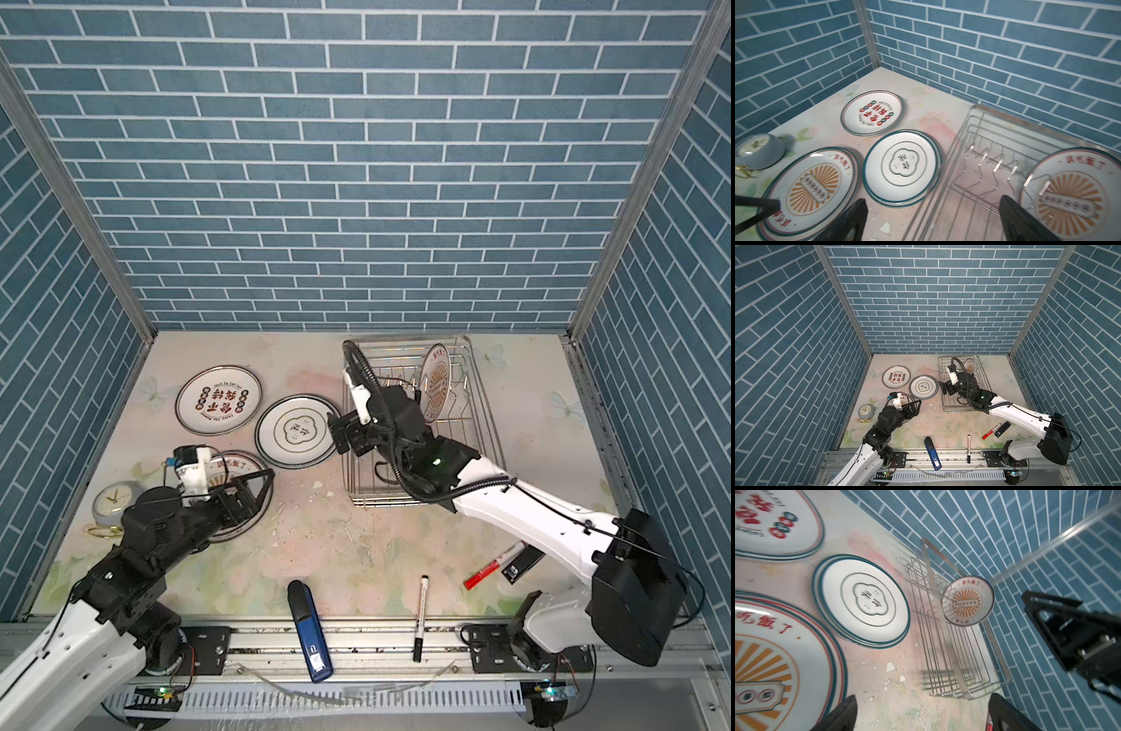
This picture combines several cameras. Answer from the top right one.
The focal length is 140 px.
How far is the quatrefoil plate at pixel <902, 165> from where the fingertips are? Answer in cm.
Answer:
27.3
Checking alignment with the racked plate at pixel <1069, 194>: does the arm go left or right?
Answer:
right
Along the approach direction, how far must the gripper still advance to reach the racked plate at pixel <1069, 194>? Answer in cm.
Answer:
9.5
